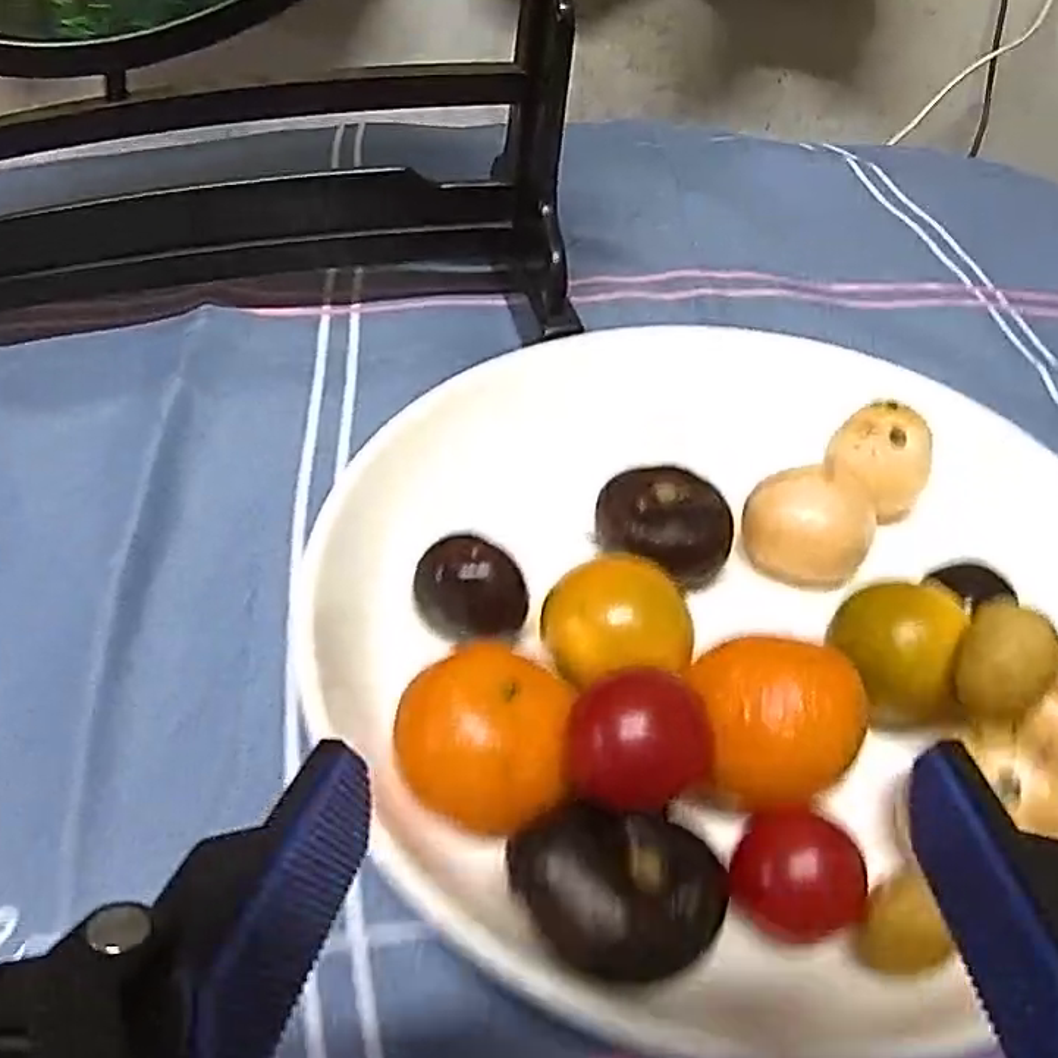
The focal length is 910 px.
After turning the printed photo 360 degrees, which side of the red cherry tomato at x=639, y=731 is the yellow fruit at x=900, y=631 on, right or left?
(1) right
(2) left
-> 1
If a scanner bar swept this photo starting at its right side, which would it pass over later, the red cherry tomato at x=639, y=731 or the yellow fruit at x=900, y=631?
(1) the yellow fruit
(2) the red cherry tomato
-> 2
